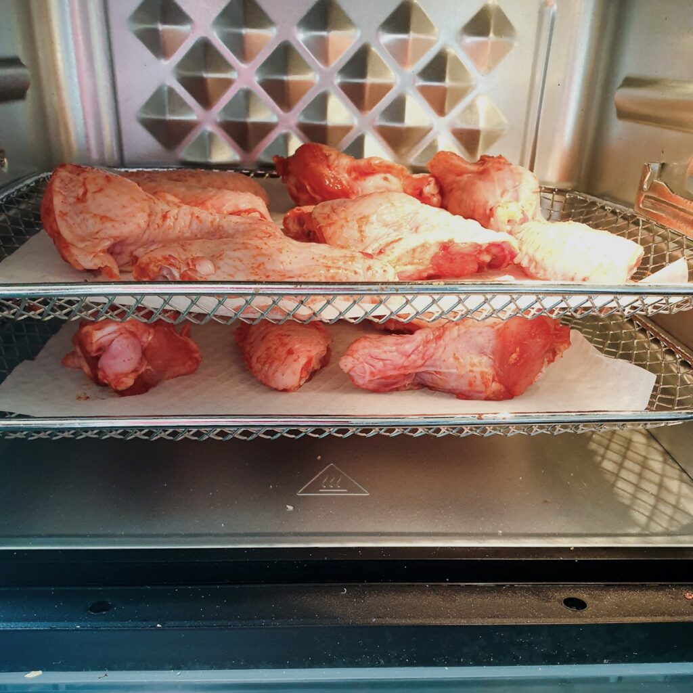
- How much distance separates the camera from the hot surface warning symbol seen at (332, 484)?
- Close to 448 mm.
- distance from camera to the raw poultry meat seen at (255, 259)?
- It's roughly 447 mm from the lens.
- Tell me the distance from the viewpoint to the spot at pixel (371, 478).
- Roughly 453 mm from the viewpoint.
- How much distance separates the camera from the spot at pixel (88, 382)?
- The spot at pixel (88, 382) sits about 472 mm away.
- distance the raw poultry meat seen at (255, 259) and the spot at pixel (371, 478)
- It comes to 107 mm.
